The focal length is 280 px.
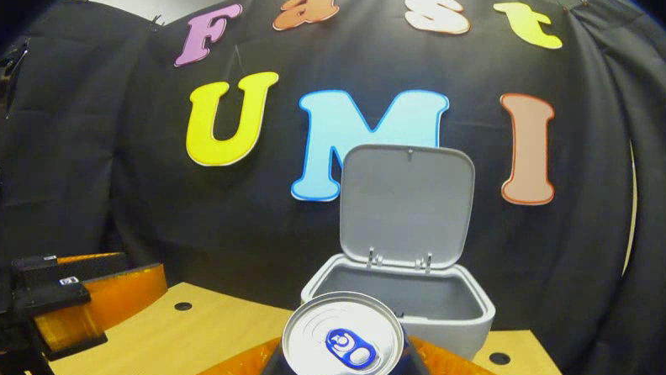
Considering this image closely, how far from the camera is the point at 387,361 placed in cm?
9.9

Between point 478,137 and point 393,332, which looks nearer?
point 393,332

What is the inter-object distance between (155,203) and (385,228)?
2.604 feet

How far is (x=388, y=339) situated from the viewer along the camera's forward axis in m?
0.110

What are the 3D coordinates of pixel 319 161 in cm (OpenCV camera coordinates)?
(-3.0, -6.9, 60.9)

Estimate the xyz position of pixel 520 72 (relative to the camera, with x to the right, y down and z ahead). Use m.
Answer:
(0.470, -0.365, 0.506)

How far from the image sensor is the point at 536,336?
478 millimetres

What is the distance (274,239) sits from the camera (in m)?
0.661

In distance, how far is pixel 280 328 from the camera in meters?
0.573

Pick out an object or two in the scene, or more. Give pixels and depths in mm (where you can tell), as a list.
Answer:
- garbage bin [450, 316]
- table [172, 341]: 441 mm
- pop can [344, 356]: 101 mm

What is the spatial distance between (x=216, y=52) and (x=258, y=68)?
0.234 metres

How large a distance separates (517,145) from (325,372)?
2.073ft

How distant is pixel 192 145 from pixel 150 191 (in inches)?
10.34

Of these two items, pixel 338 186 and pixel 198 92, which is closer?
pixel 338 186

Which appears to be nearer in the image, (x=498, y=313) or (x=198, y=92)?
(x=498, y=313)

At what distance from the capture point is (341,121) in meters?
0.602

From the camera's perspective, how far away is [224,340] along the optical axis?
49.0 cm

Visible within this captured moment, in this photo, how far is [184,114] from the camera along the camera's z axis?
0.747 meters
